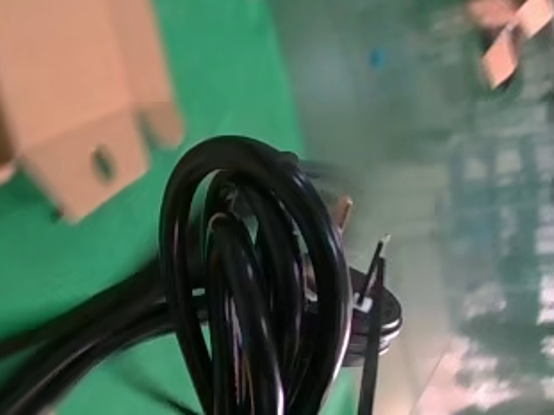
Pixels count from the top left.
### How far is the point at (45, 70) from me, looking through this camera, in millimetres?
398 mm

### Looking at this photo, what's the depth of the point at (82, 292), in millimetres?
457 mm

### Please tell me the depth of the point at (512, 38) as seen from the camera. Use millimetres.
4698 mm

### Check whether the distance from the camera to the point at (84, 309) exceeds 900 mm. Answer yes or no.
No

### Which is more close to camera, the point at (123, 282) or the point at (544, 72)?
The point at (123, 282)

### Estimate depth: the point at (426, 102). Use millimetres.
3676 mm

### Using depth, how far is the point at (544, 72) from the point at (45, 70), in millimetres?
6223 mm

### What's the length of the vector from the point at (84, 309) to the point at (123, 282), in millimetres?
42 mm

